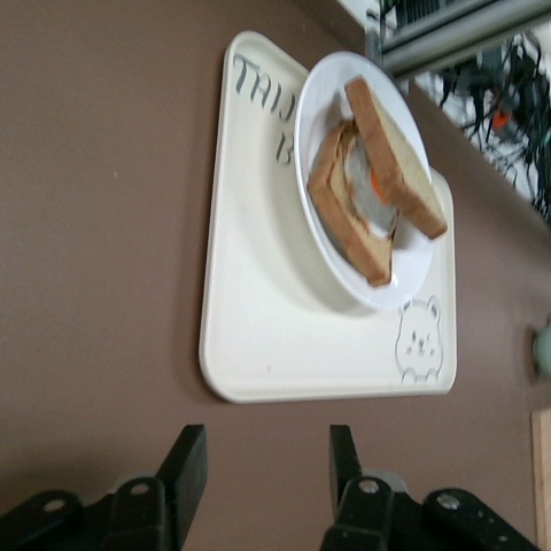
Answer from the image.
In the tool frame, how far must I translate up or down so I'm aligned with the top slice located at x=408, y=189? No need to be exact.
12 centimetres up
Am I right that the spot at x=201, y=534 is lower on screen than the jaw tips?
yes
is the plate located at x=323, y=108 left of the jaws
no
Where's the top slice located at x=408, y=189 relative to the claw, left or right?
right
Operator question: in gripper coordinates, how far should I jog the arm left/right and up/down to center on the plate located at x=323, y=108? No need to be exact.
3 centimetres right and 19 centimetres up
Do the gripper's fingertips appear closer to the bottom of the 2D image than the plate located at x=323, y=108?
yes
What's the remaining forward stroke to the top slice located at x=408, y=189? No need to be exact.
20 centimetres
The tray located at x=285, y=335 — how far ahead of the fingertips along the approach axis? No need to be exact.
17 centimetres
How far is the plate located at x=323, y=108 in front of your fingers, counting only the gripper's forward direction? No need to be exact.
23 centimetres
